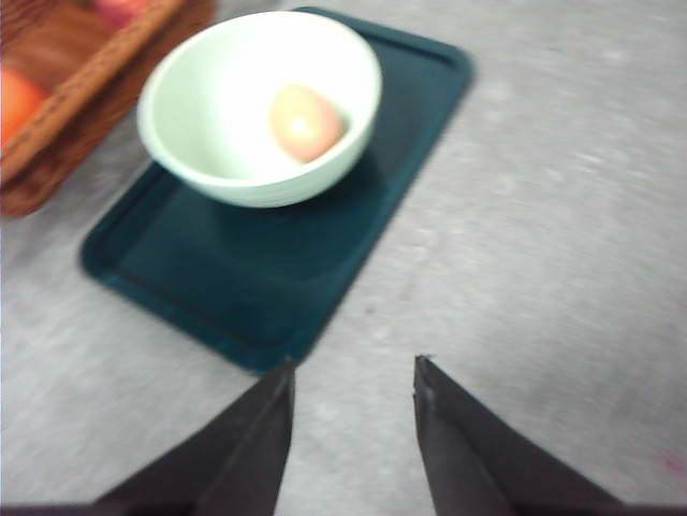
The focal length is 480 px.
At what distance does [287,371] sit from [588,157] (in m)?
0.27

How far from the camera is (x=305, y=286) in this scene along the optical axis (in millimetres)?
280

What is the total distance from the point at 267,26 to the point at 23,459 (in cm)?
28.3

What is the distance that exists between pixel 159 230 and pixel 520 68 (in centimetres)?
27.1

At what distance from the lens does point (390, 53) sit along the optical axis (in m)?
0.36

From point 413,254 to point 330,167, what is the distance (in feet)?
0.24

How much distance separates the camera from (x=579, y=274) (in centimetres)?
27.1

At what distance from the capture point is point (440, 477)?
0.323 ft

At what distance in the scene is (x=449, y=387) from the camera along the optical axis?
0.346ft

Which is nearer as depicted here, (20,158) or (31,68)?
(20,158)

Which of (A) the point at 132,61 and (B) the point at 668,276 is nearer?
(B) the point at 668,276

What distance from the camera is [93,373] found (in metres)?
0.27

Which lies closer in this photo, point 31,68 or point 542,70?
point 542,70

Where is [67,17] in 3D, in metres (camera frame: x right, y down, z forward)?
(-0.244, -0.204, 0.415)

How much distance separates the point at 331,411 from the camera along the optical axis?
25.1 centimetres

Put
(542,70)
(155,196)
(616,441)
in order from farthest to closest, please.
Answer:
(542,70) → (155,196) → (616,441)

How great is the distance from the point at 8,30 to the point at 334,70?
11.81 inches

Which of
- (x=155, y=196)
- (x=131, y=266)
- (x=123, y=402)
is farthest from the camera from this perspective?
(x=155, y=196)

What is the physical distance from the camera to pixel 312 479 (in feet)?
0.78

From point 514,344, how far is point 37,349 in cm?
26.9

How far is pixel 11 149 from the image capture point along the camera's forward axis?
10.71 inches

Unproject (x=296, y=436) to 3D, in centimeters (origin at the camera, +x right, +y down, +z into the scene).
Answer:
(-2.8, 9.1, 24.6)

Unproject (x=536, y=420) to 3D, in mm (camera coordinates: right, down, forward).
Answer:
(90, 80, 238)
